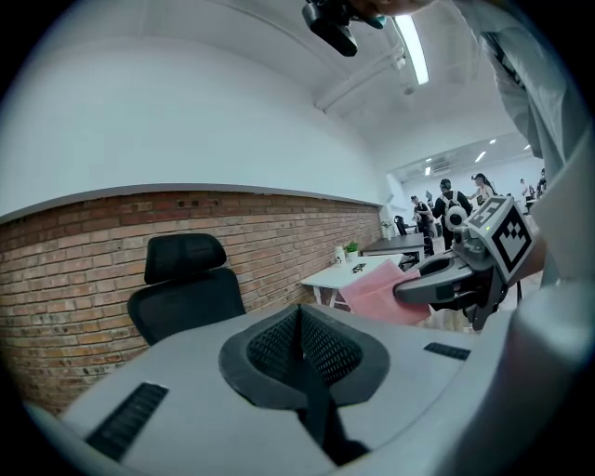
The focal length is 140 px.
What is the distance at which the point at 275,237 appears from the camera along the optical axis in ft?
3.338

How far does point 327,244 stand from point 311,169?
75.2cm

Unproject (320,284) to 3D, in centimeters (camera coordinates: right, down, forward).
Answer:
(17.1, 35.4, 96.0)

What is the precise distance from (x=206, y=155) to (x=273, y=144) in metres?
0.526

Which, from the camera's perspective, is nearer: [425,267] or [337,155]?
[425,267]

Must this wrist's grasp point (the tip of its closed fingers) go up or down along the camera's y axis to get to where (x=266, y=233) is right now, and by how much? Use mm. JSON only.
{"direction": "up", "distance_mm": 66}

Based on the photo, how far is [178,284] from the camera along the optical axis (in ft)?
1.615

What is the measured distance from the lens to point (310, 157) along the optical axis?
1.226 metres

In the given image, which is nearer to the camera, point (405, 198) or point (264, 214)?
point (264, 214)

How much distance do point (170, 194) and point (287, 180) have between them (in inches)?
29.85

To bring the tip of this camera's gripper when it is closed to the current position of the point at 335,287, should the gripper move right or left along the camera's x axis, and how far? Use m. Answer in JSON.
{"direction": "right", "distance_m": 0.248}

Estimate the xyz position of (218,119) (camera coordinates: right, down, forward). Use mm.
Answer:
(-492, -740, 667)

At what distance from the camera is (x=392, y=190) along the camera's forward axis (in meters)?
2.910

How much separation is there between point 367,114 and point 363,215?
221.3 centimetres

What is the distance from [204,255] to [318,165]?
1.243 metres

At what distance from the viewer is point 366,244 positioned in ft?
7.126

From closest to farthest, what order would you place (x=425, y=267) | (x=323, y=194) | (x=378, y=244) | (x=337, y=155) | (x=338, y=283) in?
(x=425, y=267) < (x=338, y=283) < (x=323, y=194) < (x=337, y=155) < (x=378, y=244)

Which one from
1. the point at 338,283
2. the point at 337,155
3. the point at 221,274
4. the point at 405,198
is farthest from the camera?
the point at 405,198

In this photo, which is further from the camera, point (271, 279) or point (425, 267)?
point (271, 279)

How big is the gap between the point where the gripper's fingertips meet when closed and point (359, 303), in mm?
125

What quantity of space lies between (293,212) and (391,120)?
11.589ft

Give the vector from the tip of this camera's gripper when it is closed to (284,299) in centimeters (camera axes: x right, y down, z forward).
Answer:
(-9.9, 42.1, 86.5)

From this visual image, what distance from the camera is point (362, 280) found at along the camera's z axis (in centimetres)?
19.4

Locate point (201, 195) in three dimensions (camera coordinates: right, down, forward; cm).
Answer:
(-55.6, -23.4, 71.0)

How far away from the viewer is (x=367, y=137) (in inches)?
110.34

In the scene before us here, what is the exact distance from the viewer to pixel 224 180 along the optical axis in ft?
2.219

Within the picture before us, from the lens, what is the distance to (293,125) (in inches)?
45.44
